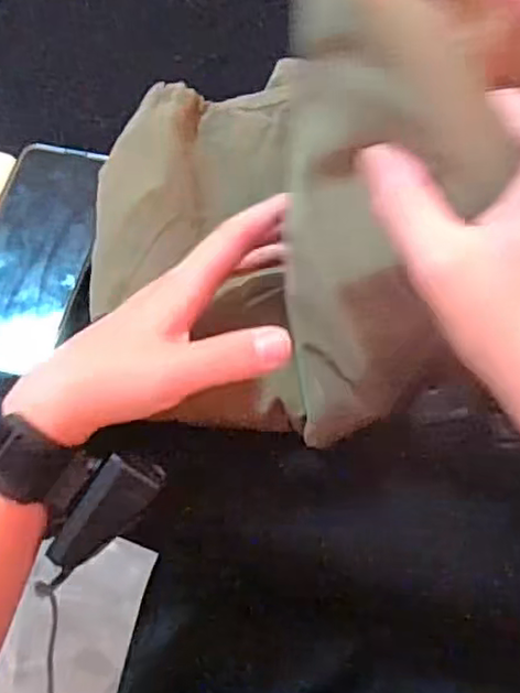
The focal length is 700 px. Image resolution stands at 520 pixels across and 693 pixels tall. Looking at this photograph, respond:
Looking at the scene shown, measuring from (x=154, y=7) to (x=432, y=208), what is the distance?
1.621 feet

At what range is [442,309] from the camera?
0.772ft

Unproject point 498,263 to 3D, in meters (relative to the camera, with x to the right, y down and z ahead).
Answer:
(0.076, -0.026, 0.223)

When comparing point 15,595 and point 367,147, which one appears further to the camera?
point 15,595

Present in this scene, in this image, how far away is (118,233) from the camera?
1.451ft

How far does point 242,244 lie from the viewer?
348mm

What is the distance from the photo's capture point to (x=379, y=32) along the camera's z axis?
0.843ft

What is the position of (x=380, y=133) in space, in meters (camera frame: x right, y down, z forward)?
(0.045, -0.079, 0.262)

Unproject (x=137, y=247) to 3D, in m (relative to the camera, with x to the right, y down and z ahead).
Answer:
(-0.076, -0.062, 0.437)

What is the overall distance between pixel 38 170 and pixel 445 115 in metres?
0.325

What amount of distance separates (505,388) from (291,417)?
17.0cm

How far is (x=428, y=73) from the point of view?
9.89 inches

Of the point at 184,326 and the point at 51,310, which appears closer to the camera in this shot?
the point at 184,326

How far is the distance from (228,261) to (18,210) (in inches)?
7.97

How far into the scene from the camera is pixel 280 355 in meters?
0.322

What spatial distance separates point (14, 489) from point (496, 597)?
26.3 centimetres

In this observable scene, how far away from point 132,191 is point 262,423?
176 mm

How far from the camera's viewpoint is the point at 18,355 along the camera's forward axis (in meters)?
0.435

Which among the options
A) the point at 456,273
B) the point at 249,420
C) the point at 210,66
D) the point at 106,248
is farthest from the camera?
the point at 210,66

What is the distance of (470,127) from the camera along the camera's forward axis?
24.6 centimetres

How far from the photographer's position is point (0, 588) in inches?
14.32

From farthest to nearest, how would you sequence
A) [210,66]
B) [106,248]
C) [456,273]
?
[210,66] > [106,248] > [456,273]

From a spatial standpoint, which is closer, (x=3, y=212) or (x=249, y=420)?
(x=249, y=420)
